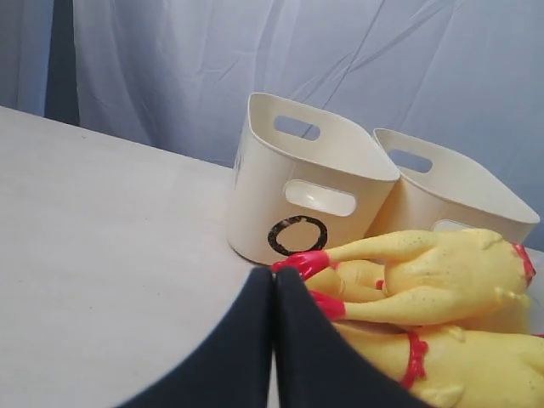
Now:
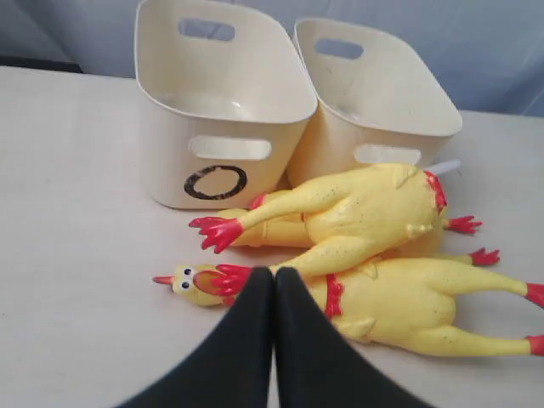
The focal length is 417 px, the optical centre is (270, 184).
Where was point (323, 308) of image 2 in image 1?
[405, 367]
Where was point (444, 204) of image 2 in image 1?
[534, 272]
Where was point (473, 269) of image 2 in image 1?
out of view
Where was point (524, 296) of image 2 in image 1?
out of view
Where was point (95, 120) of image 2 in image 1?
[189, 185]
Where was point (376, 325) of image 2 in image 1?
[466, 395]
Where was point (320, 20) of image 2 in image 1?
[395, 133]
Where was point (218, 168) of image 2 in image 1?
[303, 219]
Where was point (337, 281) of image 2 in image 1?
[421, 339]
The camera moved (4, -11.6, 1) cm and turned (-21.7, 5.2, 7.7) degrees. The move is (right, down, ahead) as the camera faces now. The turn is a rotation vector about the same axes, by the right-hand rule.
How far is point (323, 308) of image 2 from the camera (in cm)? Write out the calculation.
In image 1: (405, 367)
Lens distortion: small
Corrected for the turn = (405, 367) rotated by (21.7, -5.2, -7.7) degrees = (366, 182)
Shift in y = 182 - 308 = -126 px
Pixels from centre = 182 - 184 = -2 px
Depth = (focal length · move down - pixels from centre · move ahead) / shift = (417 · (-11.6) - (-2) · 1) / (-126) = (-4837.2 - (-2)) / (-126) = -4835.2 / (-126) = 38.4 cm
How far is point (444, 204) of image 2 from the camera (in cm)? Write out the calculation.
In image 1: (534, 272)
Lens distortion: small
Corrected for the turn = (534, 272) rotated by (21.7, -5.2, -7.7) degrees = (484, 80)
Shift in y = 80 - 204 = -124 px
Pixels from centre = 80 - 184 = -104 px
Depth = (focal length · move down - pixels from centre · move ahead) / shift = (417 · (-11.6) - (-104) · 1) / (-124) = (-4837.2 - (-104)) / (-124) = -4733.2 / (-124) = 38.2 cm
